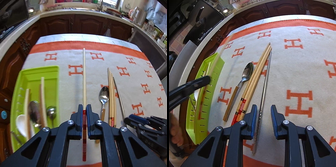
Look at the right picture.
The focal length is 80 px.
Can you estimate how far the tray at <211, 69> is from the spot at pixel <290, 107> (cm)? Approx. 23.0 centimetres
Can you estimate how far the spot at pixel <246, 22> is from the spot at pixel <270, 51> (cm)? Approx. 84.2 centimetres
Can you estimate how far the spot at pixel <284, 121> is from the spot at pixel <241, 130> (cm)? Approx. 4.7 centimetres
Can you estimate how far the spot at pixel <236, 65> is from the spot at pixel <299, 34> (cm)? Approx. 21.0 centimetres
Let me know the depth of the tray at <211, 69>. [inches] Approx. 8.5 inches
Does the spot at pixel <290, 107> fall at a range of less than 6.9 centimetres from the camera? No
